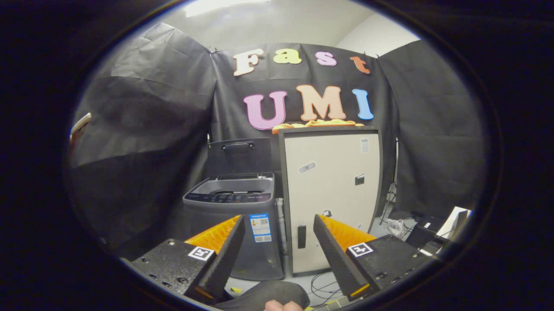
- Check whether the distance from the camera to the cabinet seen at (331,194) is below 60 cm.
= Yes.
- Could you tell me how far apart the spot at pixel (347,180) and the washing machine seen at (230,208) really are? (in cm) Leave out the unit.
= 37.8
- Not the pixel distance, the real one: how far is the spot at pixel (346,182) from the spot at pixel (344,132)? (in cm) Leave out the unit.
= 17.7
- From the camera's point of view, is the spot at pixel (346,182) or the spot at pixel (203,158) farther away?
= spot at pixel (203,158)
- Need depth of the washing machine seen at (230,208) from the camera. (in cm) Leave out the unit.
= 39.7
- how far away is the spot at pixel (382,155) from the camera in this shot
(in cm) Leave out the unit.
= 40.8
